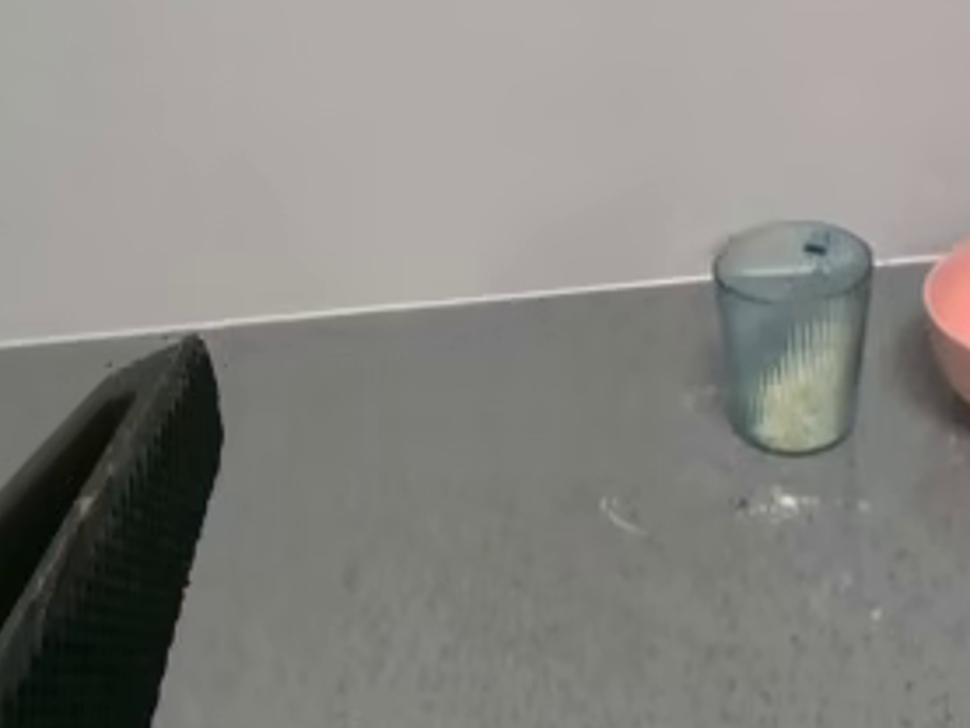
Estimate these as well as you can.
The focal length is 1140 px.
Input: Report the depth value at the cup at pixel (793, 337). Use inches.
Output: In this image, the depth of the cup at pixel (793, 337) is roughly 23.4 in.
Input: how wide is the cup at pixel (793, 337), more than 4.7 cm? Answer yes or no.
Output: Yes
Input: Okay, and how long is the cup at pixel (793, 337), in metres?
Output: The object referred to as the cup at pixel (793, 337) is roughly 0.131 m long.
